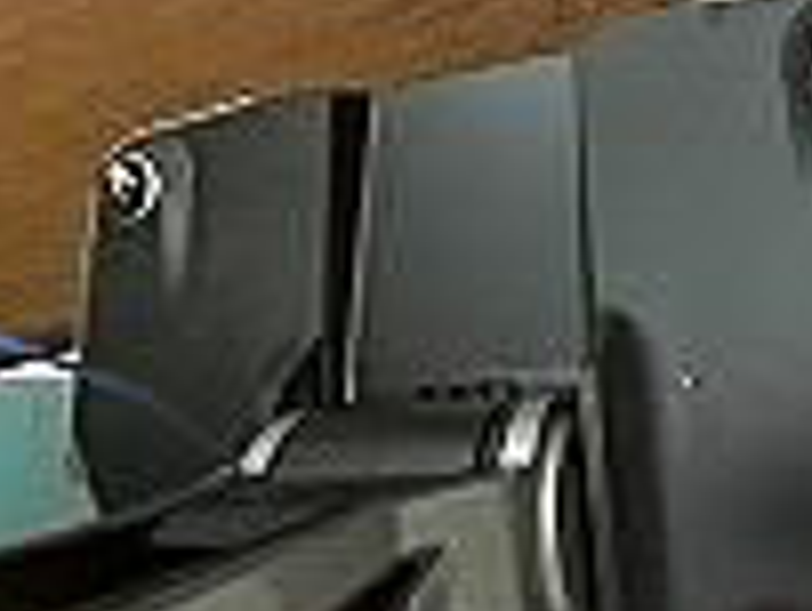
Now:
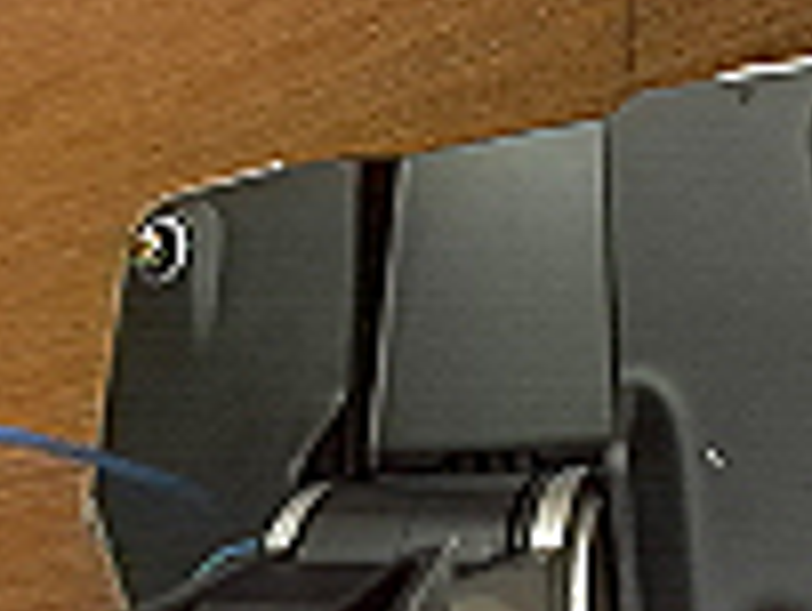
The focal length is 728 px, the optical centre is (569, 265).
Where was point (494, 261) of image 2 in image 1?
[467, 193]
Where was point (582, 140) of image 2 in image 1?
[551, 71]
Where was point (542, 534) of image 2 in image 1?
[511, 446]
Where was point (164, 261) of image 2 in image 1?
[133, 197]
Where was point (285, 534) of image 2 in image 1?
[261, 458]
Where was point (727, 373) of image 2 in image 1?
[697, 295]
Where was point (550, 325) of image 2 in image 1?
[524, 254]
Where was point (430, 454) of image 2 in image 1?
[405, 383]
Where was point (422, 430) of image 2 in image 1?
[397, 360]
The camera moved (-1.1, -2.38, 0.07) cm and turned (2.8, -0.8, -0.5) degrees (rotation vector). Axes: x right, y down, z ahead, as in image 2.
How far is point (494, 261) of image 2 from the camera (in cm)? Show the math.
Same point in image 1: (467, 193)
Lens distortion: small
With the camera's turn undone = (467, 193) rotated by (-2.8, 0.8, 0.5) degrees = (478, 228)
Shift in y = 228 - 261 = -33 px
Pixels from centre = 228 - 265 = -37 px
Depth = (focal length × move down - pixels from centre × move ahead) / shift = (728 × (-2.38) - (-37) × 0.07) / (-33) = (-1732.64 - (-2.59)) / (-33) = -1730.05 / (-33) = 52.4 cm
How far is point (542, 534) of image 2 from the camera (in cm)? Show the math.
Same point in image 1: (511, 446)
Lens distortion: small
With the camera's turn undone = (511, 446) rotated by (-2.8, 0.8, 0.5) degrees = (519, 484)
Shift in y = 484 - 534 = -50 px
Pixels from centre = 484 - 265 = 219 px
Depth = (focal length × move down - pixels from centre × move ahead) / shift = (728 × (-2.38) - 219 × 0.07) / (-50) = (-1732.64 - 15.33) / (-50) = -1747.97 / (-50) = 35.0 cm
